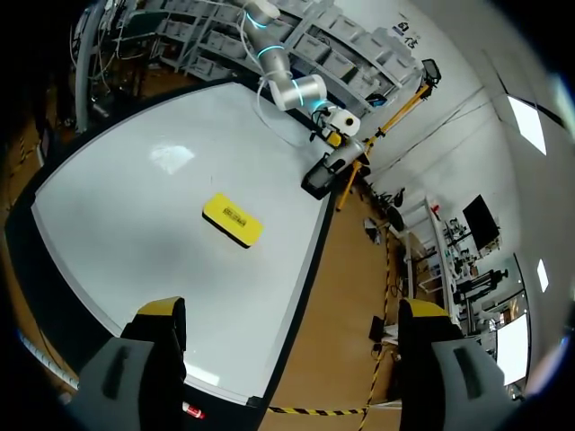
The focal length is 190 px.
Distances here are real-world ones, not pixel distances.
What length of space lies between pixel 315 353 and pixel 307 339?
0.415ft

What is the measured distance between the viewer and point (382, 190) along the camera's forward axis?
2.781 meters

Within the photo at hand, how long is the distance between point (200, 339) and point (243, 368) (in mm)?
80

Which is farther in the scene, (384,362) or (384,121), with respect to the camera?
(384,121)

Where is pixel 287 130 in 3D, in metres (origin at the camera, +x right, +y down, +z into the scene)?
(-0.019, -0.328, 0.642)

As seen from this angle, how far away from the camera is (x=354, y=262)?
5.690 feet

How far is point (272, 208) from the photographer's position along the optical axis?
16.51 inches

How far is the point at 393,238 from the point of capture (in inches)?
98.29

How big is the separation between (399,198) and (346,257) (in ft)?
2.720

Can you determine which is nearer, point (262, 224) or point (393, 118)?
point (262, 224)

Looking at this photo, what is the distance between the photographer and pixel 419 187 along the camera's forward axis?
8.217 feet

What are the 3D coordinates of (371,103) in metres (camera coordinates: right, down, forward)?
(0.846, -1.243, 1.620)

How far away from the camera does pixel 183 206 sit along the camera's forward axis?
0.304 m

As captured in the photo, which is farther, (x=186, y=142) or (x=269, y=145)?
(x=269, y=145)

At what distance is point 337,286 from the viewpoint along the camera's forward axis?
147.1 cm

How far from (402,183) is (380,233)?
3.202ft

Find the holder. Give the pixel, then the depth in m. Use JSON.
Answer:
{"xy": [317, 179], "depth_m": 0.486}

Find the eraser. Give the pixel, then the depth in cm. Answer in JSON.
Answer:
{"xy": [234, 221], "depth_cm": 31.8}

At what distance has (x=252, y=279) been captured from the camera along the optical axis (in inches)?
12.31
